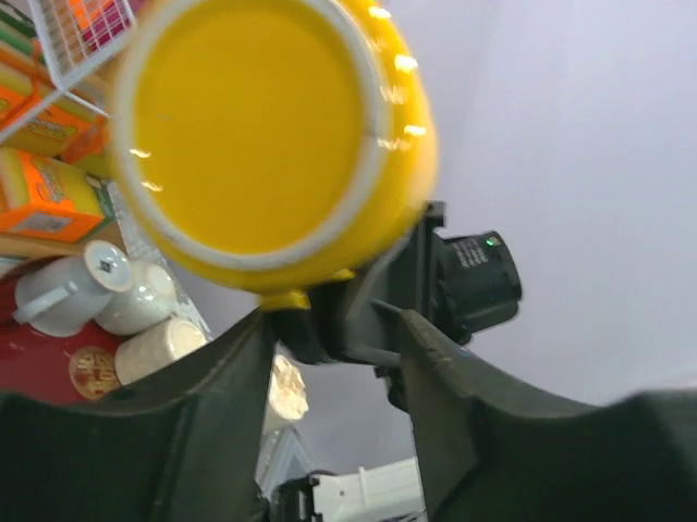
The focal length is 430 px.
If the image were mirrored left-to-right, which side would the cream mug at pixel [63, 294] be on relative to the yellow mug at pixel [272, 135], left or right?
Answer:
right
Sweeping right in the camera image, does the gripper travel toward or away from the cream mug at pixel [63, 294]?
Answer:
away from
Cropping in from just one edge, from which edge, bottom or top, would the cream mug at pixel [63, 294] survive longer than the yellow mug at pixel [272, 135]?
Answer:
top
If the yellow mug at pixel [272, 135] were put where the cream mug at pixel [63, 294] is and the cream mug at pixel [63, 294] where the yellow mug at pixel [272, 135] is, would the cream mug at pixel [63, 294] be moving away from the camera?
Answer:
no
